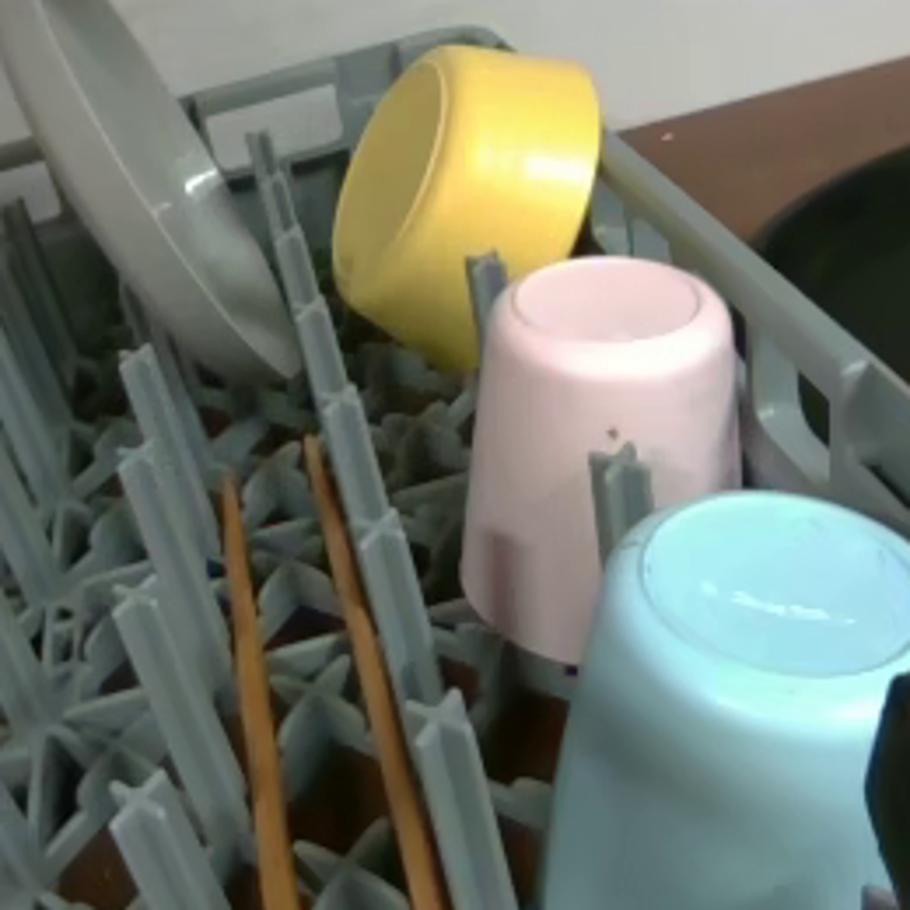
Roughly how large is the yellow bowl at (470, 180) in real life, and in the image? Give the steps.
Physical span ≈ 10.2 cm
Edges: (410, 343), (517, 58)
Apparent span = √((517 − 410)² + (343 − 58)²) = 304 px
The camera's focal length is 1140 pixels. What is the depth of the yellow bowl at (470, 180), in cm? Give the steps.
Depth = focal length × physical span ÷ apparent span = 1140 × 10.2 ÷ 304 = 38.2 cm
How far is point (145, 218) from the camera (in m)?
0.328
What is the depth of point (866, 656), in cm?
16.9
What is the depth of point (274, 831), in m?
0.263
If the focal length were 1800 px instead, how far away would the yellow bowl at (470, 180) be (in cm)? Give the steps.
Depth = focal length × physical span ÷ apparent span = 1800 × 10.2 ÷ 304 = 60.4 cm
